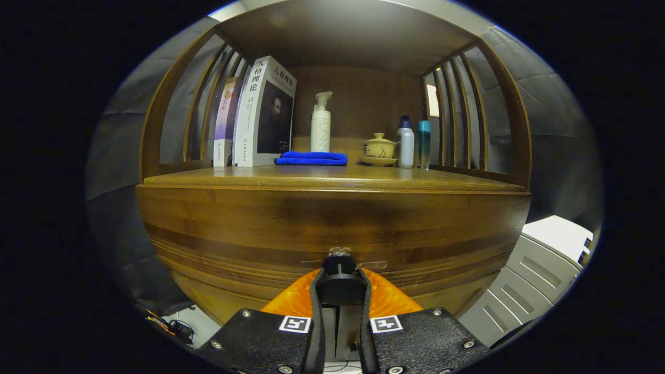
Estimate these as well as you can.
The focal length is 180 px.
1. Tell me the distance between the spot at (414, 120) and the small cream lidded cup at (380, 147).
That's roughly 23.3 cm.
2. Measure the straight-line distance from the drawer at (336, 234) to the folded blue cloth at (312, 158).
I'd say 22.9 cm.
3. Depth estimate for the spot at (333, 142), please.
Roughly 47.7 cm.
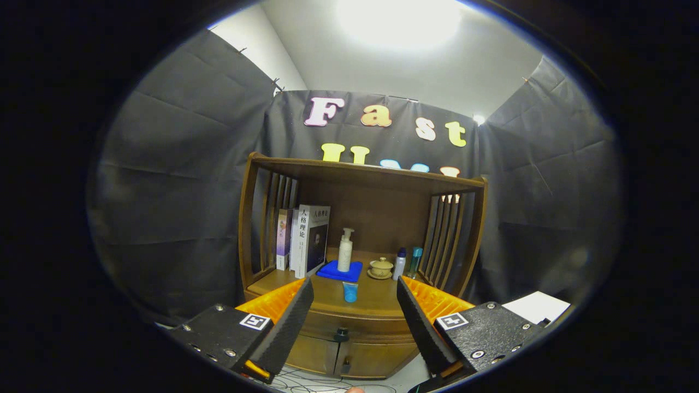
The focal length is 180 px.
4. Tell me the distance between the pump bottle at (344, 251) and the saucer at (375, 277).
That's roughly 14.9 cm.
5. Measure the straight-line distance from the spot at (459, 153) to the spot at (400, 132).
I'd say 52.6 cm.
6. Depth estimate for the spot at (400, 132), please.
Roughly 122.5 cm.
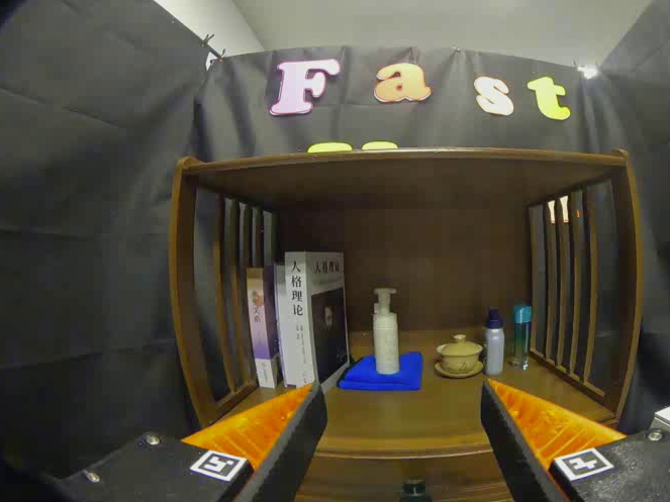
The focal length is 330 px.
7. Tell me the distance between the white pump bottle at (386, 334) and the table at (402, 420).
That's roughly 18.7 cm.
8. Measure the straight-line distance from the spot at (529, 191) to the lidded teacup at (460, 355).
I'd say 33.6 cm.
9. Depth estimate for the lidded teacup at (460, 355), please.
Roughly 50.3 cm.
